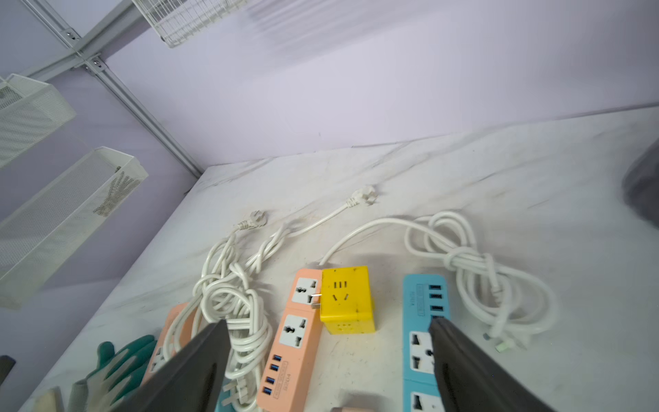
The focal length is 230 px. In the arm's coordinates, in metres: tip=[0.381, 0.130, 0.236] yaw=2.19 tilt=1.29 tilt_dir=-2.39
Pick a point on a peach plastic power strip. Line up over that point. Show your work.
Peach plastic power strip: pixel (289, 366)
Spot straight below the gripper: (405, 403)
Error right in the picture ~ -0.131 m
Error up in the picture ~ 0.037 m
Picture right, in the arm's axes = (cos(yaw), sin(yaw)) = (cos(2.19), sin(2.19)) = (-0.580, 0.814)
Picture up, in the arm's axes = (-sin(yaw), cos(yaw)) = (-0.814, -0.580)
Move = error right * picture right + error up * picture up = -0.131 * (-0.580, 0.814) + 0.037 * (-0.814, -0.580) = (0.046, -0.128) m
Goal = tip + move = (0.381, 0.130) + (0.046, -0.128) = (0.427, 0.002) m
Length of the move = sqrt(0.046**2 + (-0.128)**2) = 0.136 m
Lined up before moving (within 0.02 m)? 0.136 >= 0.02, so no
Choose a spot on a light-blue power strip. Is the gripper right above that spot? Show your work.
Light-blue power strip: pixel (424, 288)
Spot straight below the gripper: (405, 403)
Error right in the picture ~ 0.045 m
Error up in the picture ~ 0.097 m
Picture right, in the arm's axes = (cos(yaw), sin(yaw)) = (cos(2.19), sin(2.19)) = (-0.580, 0.814)
Picture up, in the arm's axes = (-sin(yaw), cos(yaw)) = (-0.814, -0.580)
Move = error right * picture right + error up * picture up = 0.045 * (-0.580, 0.814) + 0.097 * (-0.814, -0.580) = (-0.105, -0.020) m
Goal = tip + move = (0.381, 0.130) + (-0.105, -0.020) = (0.276, 0.110) m
Length of the move = sqrt((-0.105)**2 + (-0.020)**2) = 0.107 m
Lined up (within 0.02 m)? 0.107 >= 0.02, so no
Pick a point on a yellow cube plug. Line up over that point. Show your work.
Yellow cube plug: pixel (346, 302)
Spot straight below the gripper: (405, 403)
Error right in the picture ~ -0.044 m
Error up in the picture ~ 0.085 m
Picture right, in the arm's axes = (cos(yaw), sin(yaw)) = (cos(2.19), sin(2.19)) = (-0.580, 0.814)
Picture up, in the arm's axes = (-sin(yaw), cos(yaw)) = (-0.814, -0.580)
Move = error right * picture right + error up * picture up = -0.044 * (-0.580, 0.814) + 0.085 * (-0.814, -0.580) = (-0.044, -0.085) m
Goal = tip + move = (0.381, 0.130) + (-0.044, -0.085) = (0.337, 0.045) m
Length of the move = sqrt((-0.044)**2 + (-0.085)**2) = 0.096 m
Lined up before moving (within 0.02 m)? 0.096 >= 0.02, so no
